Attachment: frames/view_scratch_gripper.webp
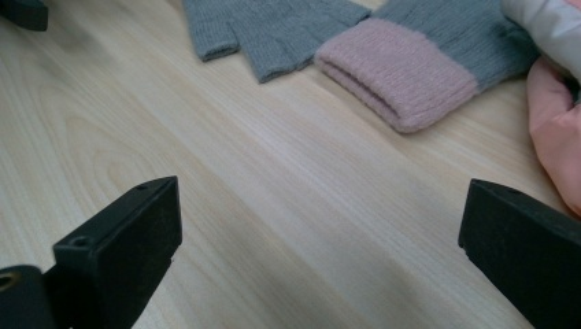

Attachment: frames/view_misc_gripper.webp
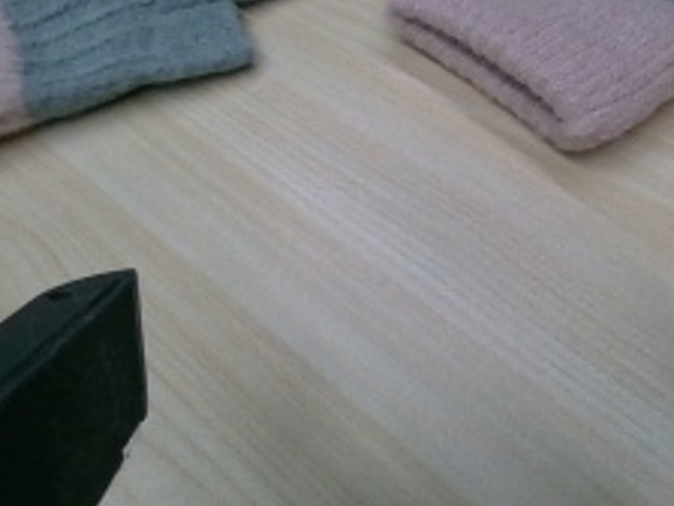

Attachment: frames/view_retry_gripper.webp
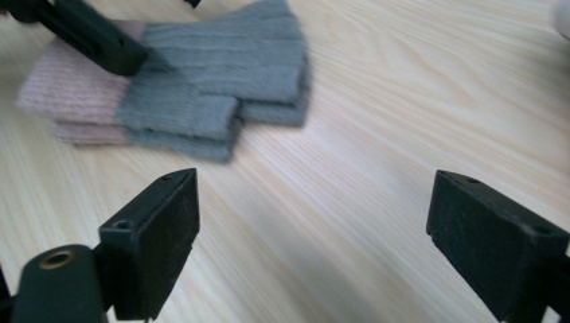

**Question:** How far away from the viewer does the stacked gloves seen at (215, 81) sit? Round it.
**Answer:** approximately 17 centimetres

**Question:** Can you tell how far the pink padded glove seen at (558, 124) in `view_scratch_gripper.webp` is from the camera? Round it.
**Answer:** approximately 12 centimetres

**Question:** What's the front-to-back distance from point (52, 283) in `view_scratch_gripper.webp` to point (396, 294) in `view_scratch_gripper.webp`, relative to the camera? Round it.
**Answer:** approximately 6 centimetres

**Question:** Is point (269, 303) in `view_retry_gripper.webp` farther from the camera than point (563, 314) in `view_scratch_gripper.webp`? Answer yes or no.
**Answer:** yes

